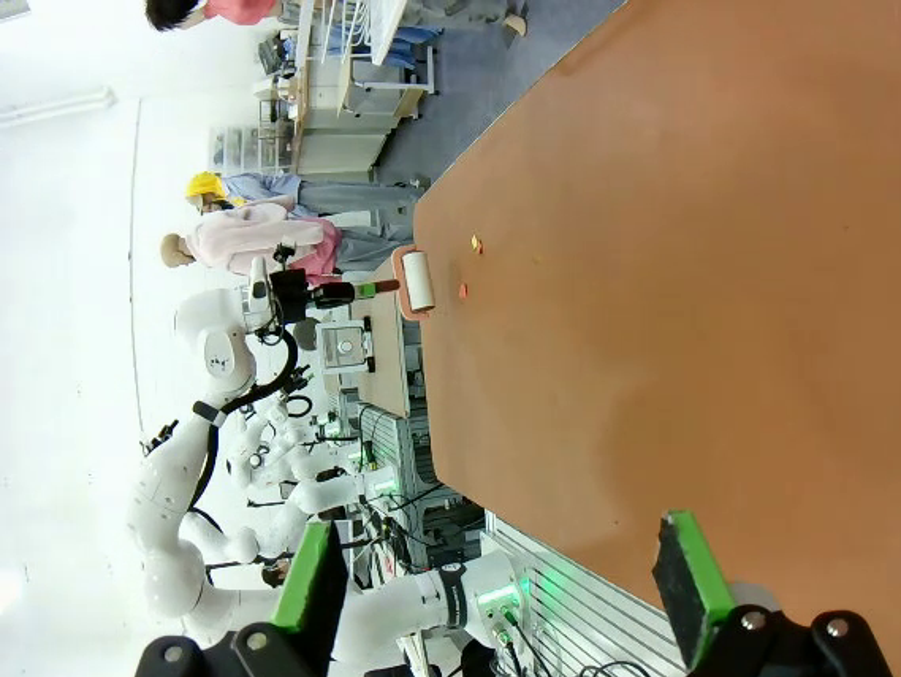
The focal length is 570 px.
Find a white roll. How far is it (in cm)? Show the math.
Location: (417, 265)
Opposite edges: (413, 251), (423, 309)
Apparent span = sqrt((423 - 413)^2 + (309 - 251)^2) = 59 px
True span: about 10.6 cm
Distance from the camera = focal length * true span / apparent span = 570 * 10.6 / 59 = 102.4 cm
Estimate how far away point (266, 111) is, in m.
3.522
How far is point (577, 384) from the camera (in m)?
0.648
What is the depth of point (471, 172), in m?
0.873
